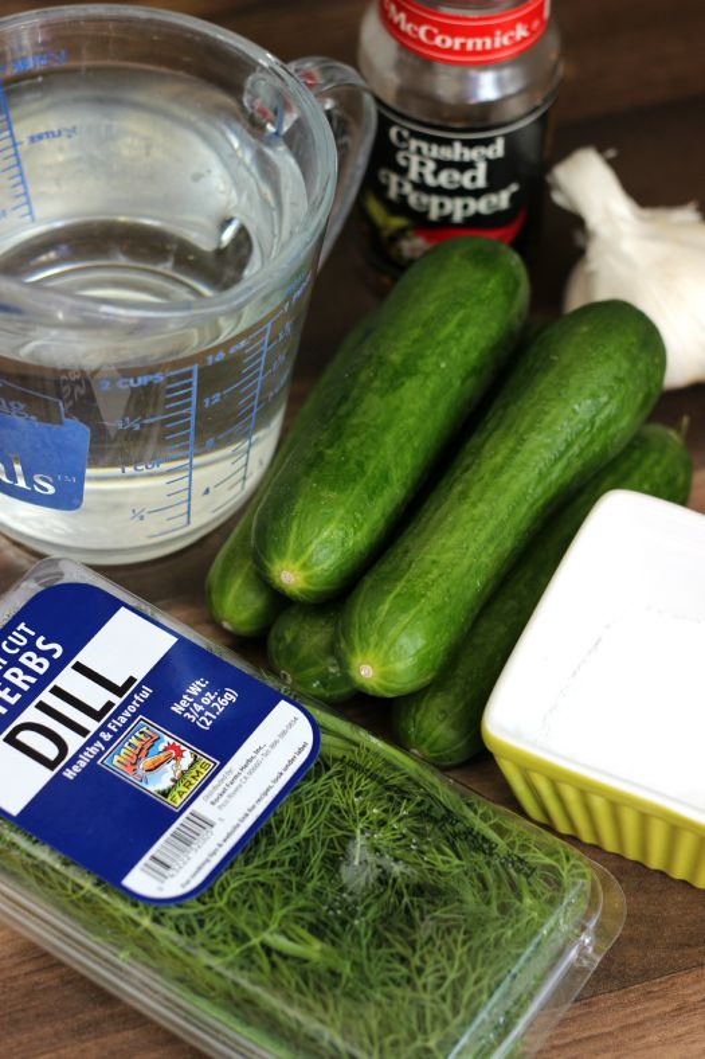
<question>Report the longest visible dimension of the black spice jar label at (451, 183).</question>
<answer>At full length, the black spice jar label at (451, 183) measures close to 5.5 centimetres.</answer>
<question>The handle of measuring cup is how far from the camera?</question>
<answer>The camera is separated from the handle of measuring cup by 63.1 centimetres.</answer>
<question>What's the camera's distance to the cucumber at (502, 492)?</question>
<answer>The cucumber at (502, 492) is at a depth of 59.9 centimetres.</answer>
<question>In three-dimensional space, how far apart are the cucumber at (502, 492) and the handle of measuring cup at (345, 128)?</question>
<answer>The distance separating the cucumber at (502, 492) and the handle of measuring cup at (345, 128) is roughly 11.3 centimetres.</answer>
